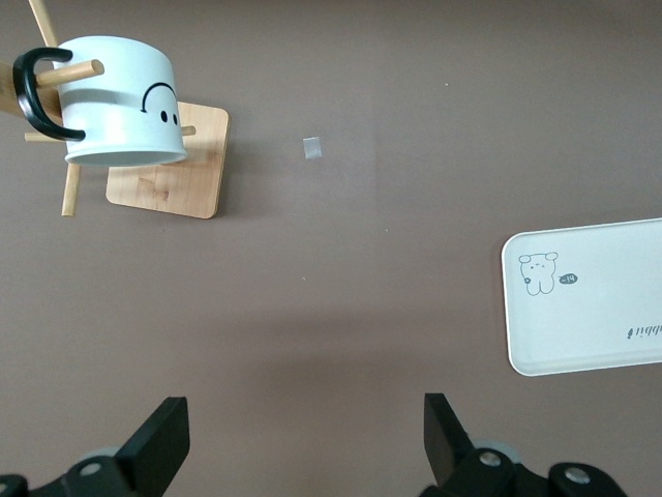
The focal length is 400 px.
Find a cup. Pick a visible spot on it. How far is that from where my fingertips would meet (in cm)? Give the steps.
Where the fingertips would meet: at (309, 404), depth ~ 16.4 cm
Cup: at (120, 114), depth ~ 29.7 cm
Forward = object depth - fingertip depth = 29.7 - 16.4 = 13.3 cm
Right of the fingertips ~ -14.9 cm
Down from the fingertips ~ -16.6 cm
Total distance = sqrt(forward**2 + right**2 + down**2) = sqrt(13.3**2 + (-14.9)**2 + (-16.6)**2) = 26.0 cm
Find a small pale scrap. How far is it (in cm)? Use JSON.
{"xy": [311, 144], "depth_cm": 58.6}
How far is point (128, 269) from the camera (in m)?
0.596
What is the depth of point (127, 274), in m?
0.597
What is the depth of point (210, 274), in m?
0.598
